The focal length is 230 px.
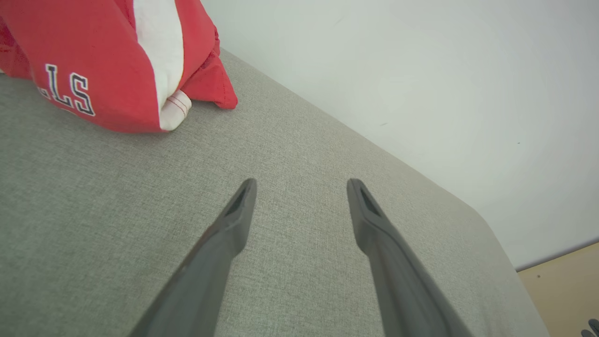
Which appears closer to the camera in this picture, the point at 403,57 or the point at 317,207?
the point at 317,207

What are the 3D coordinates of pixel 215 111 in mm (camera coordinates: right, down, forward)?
(-89, -54, 246)

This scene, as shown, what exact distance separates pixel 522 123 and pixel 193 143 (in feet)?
2.708

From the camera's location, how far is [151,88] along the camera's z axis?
155mm

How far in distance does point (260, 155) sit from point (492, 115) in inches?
26.63

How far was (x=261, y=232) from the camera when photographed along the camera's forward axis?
0.627 feet

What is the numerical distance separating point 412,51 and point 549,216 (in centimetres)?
96.6

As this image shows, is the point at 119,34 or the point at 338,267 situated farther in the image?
the point at 338,267

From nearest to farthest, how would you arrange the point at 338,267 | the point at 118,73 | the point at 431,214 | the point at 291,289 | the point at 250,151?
1. the point at 118,73
2. the point at 291,289
3. the point at 338,267
4. the point at 250,151
5. the point at 431,214

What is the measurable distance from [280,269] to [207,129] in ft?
0.479

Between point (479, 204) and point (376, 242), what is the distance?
3.329 feet

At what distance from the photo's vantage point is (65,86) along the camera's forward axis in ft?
0.419

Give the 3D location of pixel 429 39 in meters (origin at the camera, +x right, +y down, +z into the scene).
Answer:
(0.287, -0.267, 0.488)

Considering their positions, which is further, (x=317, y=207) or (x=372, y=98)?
(x=372, y=98)

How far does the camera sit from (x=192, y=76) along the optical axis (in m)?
0.218

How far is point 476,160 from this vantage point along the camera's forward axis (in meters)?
0.701

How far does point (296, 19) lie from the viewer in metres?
0.477

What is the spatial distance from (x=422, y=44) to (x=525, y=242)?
1109 millimetres

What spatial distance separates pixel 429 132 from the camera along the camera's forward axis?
64.3cm

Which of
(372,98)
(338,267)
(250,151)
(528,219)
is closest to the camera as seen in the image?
(338,267)

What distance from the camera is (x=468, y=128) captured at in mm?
627

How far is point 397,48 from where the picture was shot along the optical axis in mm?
503

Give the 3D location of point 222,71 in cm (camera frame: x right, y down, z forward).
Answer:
(-7.8, -9.5, 23.9)
